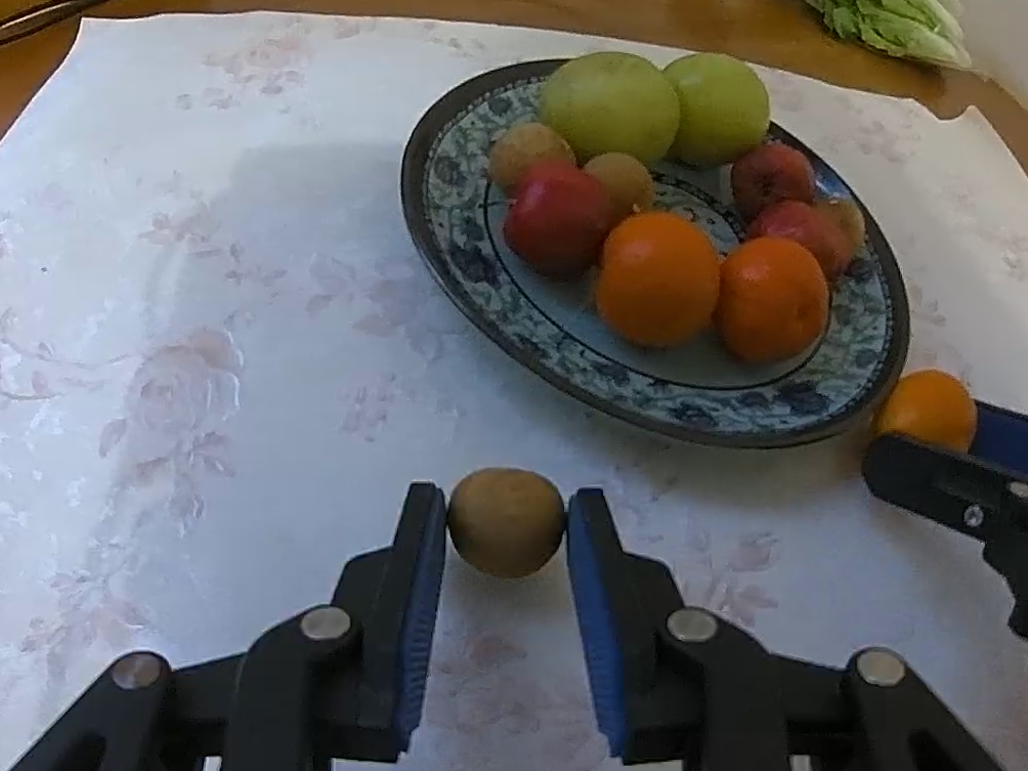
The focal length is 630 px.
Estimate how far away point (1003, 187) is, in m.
0.30
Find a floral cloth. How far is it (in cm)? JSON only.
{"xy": [169, 371], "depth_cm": 14.6}
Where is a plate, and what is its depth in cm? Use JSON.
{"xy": [698, 394], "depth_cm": 16.3}
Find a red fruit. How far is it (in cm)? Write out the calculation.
Position in the image: (556, 223)
Edge pixels: (533, 269), (581, 170)
Apparent size = √((581 − 533)² + (269 − 170)²) = 110 px
Actual size ≈ 3.0 cm
Depth = focal length × actual size ÷ apparent size = 630 × 3.0 ÷ 110 = 17.2 cm
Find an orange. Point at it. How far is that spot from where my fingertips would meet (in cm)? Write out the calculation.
Where the fingertips would meet: at (501, 511), depth ≈ 13.1 cm
Orange: at (658, 265), depth ≈ 14.9 cm
Forward = object depth − fingertip depth = 14.9 − 13.1 = 1.8 cm
Right of the fingertips ≈ 3.9 cm
Down from the fingertips ≈ -5.5 cm
Straight-line distance = √(forward² + right² + down²) = √(1.8² + 3.9² + (-5.5)²) = 7.0 cm
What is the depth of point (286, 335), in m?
0.16
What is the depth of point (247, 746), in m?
0.05
